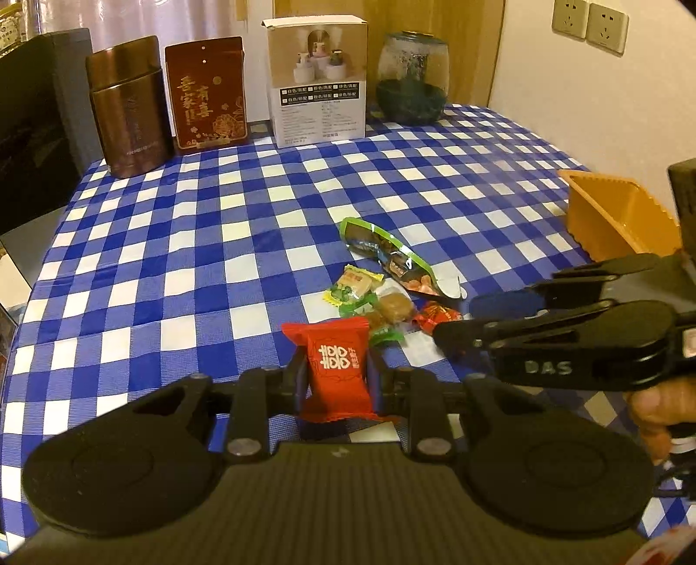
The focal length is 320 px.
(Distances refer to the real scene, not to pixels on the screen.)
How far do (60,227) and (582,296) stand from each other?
52.8 centimetres

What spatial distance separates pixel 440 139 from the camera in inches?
18.57

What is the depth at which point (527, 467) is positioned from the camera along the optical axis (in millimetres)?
47

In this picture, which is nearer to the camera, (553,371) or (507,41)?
(553,371)

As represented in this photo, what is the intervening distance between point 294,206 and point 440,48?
1.206 feet

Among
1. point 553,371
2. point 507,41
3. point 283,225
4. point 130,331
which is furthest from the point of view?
point 507,41

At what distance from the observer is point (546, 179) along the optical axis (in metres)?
0.412

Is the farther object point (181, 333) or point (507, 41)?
point (507, 41)

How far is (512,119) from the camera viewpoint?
1.991ft

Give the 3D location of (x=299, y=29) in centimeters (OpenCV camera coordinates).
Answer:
(-4.8, -30.8, 32.1)

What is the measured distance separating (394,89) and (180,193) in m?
0.370

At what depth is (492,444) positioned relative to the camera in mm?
57

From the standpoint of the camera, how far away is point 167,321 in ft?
0.724

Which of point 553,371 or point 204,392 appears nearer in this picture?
point 204,392

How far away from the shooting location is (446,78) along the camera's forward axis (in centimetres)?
45.6

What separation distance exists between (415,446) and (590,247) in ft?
1.150

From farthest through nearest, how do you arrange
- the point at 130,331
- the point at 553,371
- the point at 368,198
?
1. the point at 368,198
2. the point at 130,331
3. the point at 553,371

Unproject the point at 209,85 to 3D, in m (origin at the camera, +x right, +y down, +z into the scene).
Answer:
(-0.174, -0.257, 0.362)

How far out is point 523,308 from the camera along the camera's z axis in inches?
7.06

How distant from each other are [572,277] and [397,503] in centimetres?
19.6

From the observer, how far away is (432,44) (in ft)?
1.319

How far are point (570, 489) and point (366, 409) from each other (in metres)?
0.101

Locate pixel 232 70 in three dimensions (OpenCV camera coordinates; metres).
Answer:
(-0.142, -0.276, 0.359)
